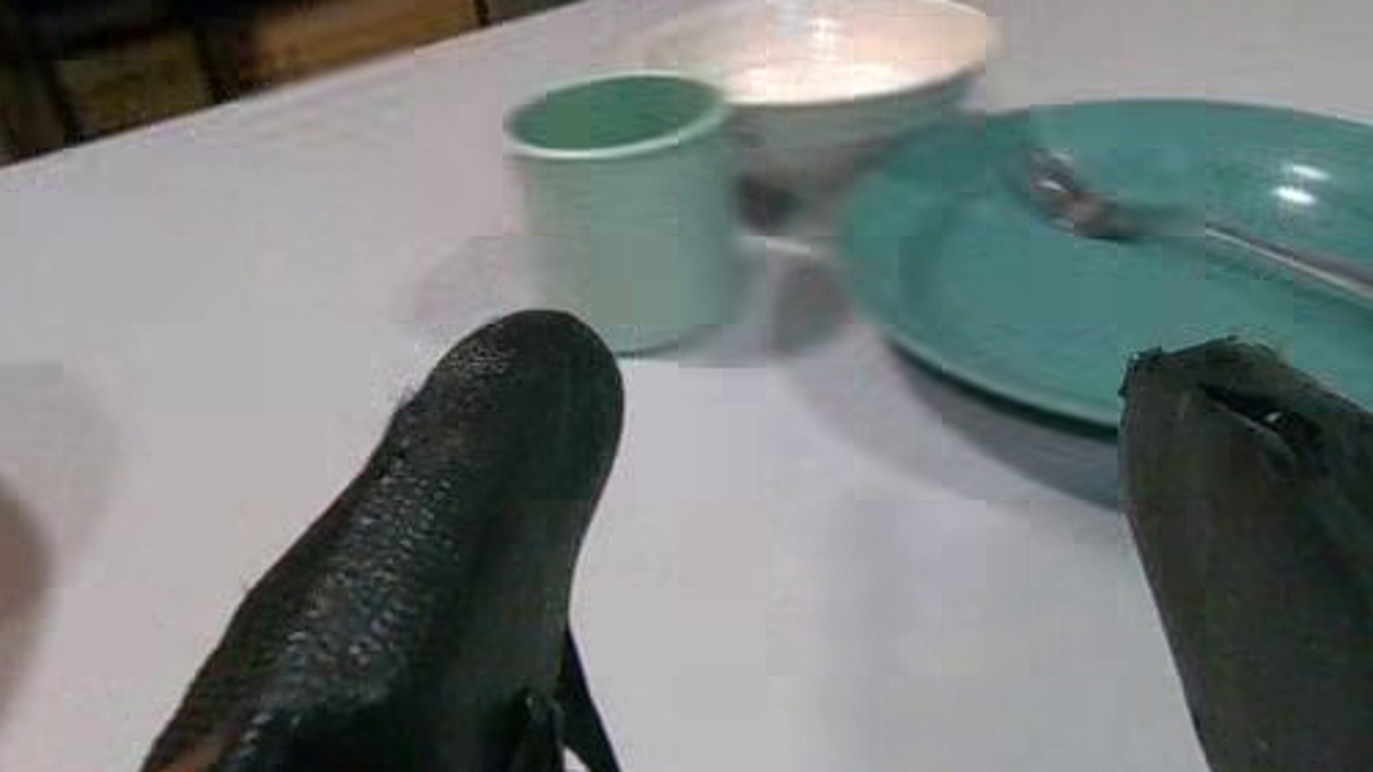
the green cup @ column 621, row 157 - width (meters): 0.071
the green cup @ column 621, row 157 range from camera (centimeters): 34.8
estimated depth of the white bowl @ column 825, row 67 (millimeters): 542
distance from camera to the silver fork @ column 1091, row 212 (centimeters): 42.1
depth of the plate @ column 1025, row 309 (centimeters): 38.1
